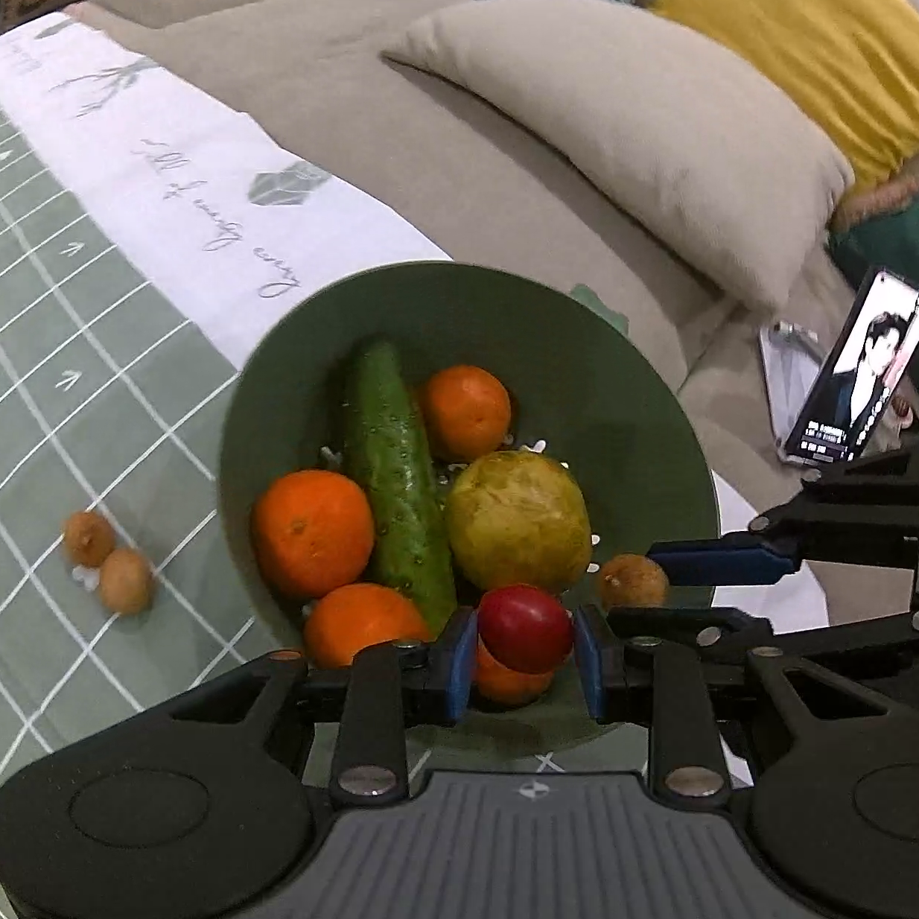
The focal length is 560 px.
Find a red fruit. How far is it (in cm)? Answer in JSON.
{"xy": [527, 636], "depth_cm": 13.9}
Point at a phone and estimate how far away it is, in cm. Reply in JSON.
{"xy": [858, 377], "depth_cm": 34.0}
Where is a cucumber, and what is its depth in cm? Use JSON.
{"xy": [386, 451], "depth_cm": 20.9}
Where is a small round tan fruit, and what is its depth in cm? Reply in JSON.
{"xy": [88, 539], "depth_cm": 17.4}
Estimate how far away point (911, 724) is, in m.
0.06
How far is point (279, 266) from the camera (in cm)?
28.4
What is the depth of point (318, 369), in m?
0.21
